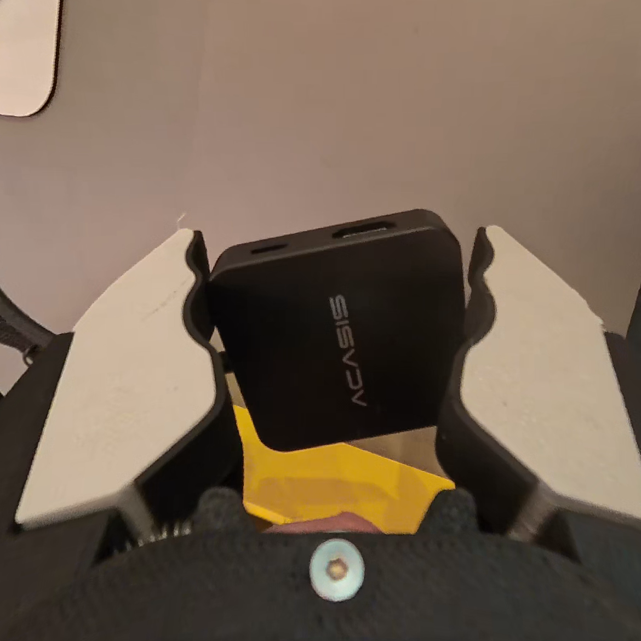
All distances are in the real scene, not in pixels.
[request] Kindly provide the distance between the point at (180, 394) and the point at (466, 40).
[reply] approx 253 mm
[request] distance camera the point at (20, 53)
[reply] 316 mm.
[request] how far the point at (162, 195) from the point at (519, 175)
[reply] Estimated: 234 mm.
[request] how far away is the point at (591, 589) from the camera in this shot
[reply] Roughly 50 mm.
